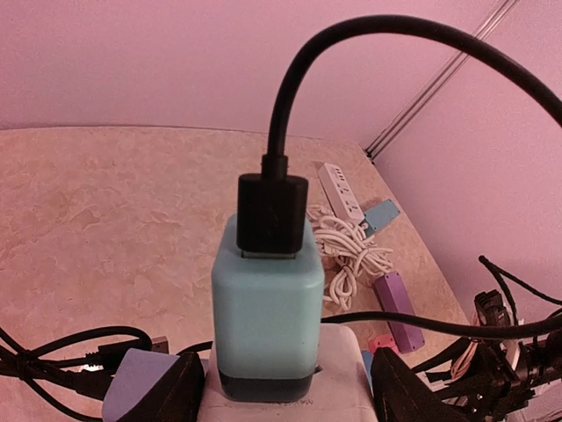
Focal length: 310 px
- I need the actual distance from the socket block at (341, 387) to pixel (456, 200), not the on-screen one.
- 0.847m.
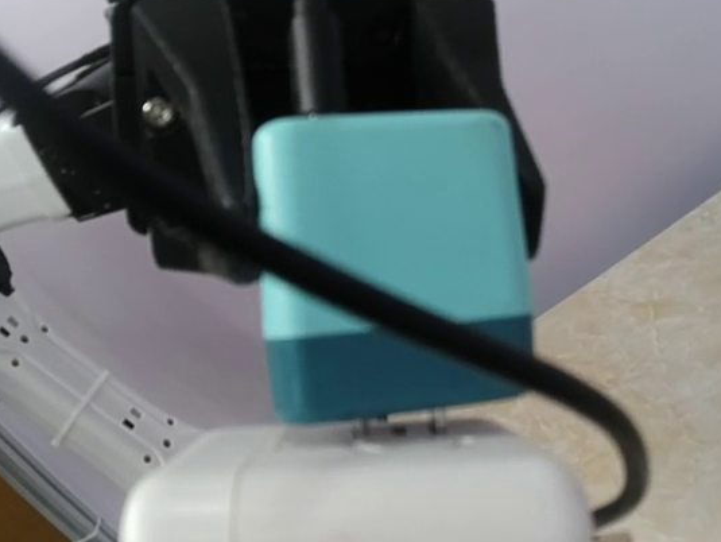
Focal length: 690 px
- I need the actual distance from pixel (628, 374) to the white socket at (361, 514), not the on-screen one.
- 0.511m.
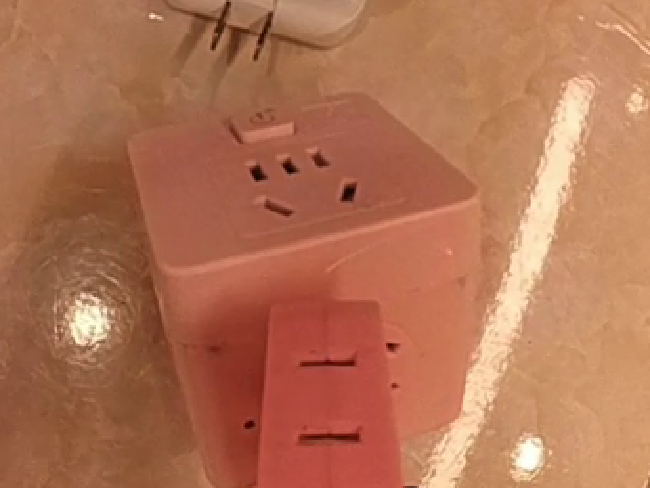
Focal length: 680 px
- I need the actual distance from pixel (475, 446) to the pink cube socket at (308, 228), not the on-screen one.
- 0.122m.
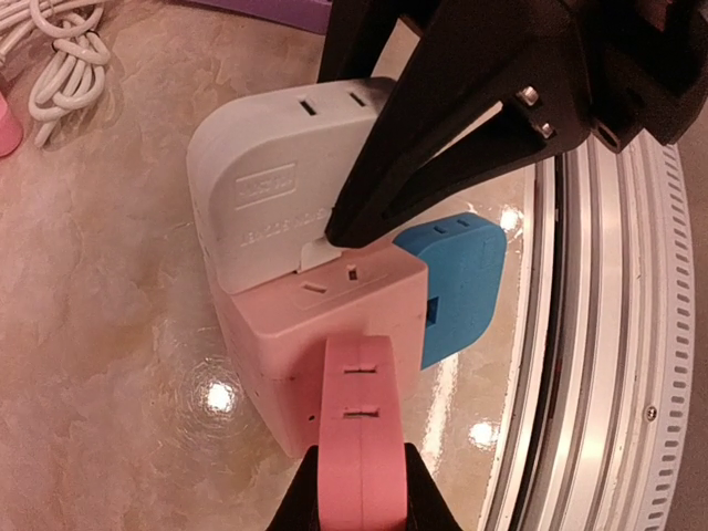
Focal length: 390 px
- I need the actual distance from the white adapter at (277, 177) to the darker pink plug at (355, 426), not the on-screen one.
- 0.052m.
